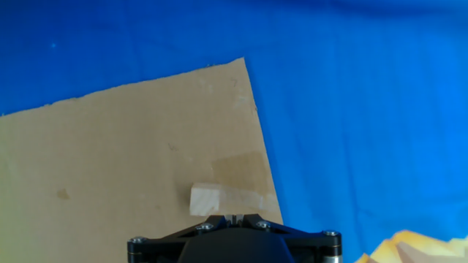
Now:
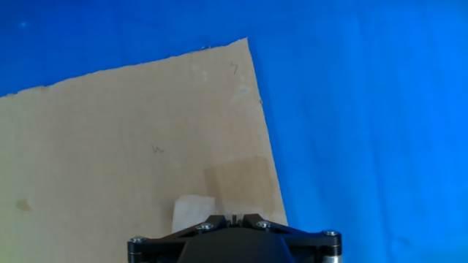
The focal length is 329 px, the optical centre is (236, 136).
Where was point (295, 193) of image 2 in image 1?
[283, 179]
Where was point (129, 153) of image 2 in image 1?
[150, 151]
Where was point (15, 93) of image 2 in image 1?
[51, 103]
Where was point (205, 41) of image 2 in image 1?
[210, 59]
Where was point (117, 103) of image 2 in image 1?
[139, 111]
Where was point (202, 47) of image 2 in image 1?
[207, 65]
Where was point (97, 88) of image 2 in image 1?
[122, 99]
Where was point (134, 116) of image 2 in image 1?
[153, 121]
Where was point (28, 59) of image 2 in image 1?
[60, 75]
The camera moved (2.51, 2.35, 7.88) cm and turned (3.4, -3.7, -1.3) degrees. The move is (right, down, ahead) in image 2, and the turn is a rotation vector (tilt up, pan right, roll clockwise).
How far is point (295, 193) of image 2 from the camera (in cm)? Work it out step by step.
In image 1: (283, 179)
Lens distortion: small
Without the rotation = (283, 179) rotated by (-3.4, 3.7, 1.3) degrees = (304, 201)
Shift in x = 304 - 295 = 9 px, too small to triangulate
Depth by eye: about 30.7 cm
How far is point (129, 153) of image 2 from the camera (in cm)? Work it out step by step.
In image 1: (150, 151)
Lens distortion: small
Without the rotation = (150, 151) rotated by (-3.4, 3.7, 1.3) degrees = (172, 169)
Shift in x = 172 - 129 = 43 px
Pixels from centre = 172 - 236 = -64 px
Depth = (focal length * move right - pixels from centre * move ahead) / shift = (329 * 2.51 - (-64) * 7.88) / 43 = (825.79 - (-504.32)) / 43 = 1330.11 / 43 = 30.9 cm
